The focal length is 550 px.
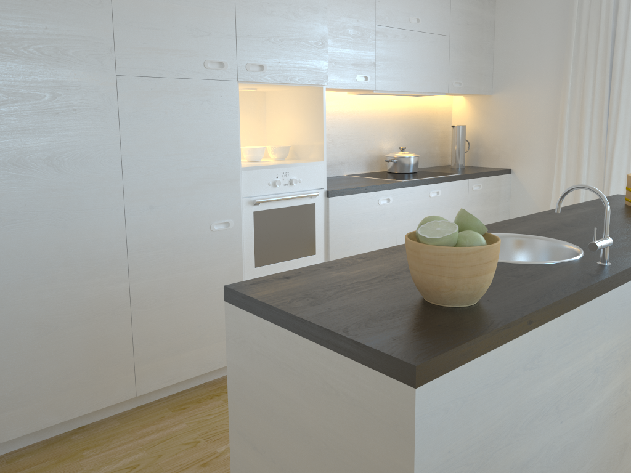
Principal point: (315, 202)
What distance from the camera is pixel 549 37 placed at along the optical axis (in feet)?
13.5

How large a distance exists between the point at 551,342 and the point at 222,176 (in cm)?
183

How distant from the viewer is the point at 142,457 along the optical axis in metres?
2.22

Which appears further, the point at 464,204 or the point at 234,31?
the point at 464,204

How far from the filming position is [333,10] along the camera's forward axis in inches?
130

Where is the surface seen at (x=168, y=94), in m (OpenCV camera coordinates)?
(-0.66, -0.49, 2.46)

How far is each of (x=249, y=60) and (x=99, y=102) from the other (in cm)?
78

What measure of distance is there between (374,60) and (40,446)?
2.81 meters

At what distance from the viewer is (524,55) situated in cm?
426

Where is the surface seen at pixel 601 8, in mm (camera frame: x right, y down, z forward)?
(1957, -1325, 3728)

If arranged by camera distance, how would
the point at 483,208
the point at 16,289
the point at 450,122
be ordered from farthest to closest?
1. the point at 450,122
2. the point at 483,208
3. the point at 16,289

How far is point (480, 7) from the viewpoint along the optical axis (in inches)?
168

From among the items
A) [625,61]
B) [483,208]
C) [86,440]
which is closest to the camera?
[86,440]

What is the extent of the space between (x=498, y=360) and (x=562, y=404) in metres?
0.35

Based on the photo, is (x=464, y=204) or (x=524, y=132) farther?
(x=524, y=132)

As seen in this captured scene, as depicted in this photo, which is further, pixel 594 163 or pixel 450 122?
pixel 450 122

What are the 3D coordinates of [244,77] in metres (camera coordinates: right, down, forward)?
(-0.35, -0.62, 2.71)

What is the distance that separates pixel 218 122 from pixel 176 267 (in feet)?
2.38

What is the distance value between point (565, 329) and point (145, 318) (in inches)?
73.3

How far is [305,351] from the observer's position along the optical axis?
111 cm

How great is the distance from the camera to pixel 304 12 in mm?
2911

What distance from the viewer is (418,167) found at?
418 cm

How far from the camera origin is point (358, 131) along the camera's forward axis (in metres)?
4.09
